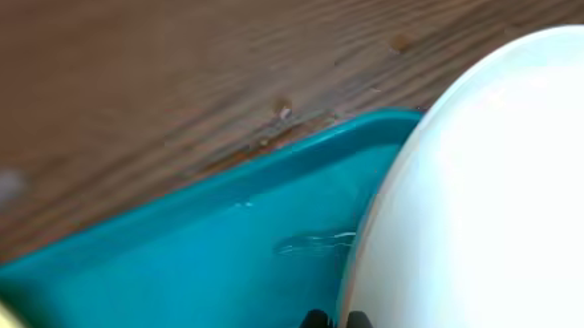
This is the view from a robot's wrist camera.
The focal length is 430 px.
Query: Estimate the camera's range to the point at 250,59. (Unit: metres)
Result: ~0.246 metres.
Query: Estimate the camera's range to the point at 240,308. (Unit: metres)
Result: ~0.222 metres.
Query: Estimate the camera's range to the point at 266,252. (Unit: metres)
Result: ~0.226 metres.
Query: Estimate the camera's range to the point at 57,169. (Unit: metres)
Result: ~0.235 metres.
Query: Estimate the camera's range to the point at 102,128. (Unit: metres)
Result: ~0.239 metres.
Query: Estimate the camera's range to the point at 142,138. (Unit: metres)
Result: ~0.238 metres.
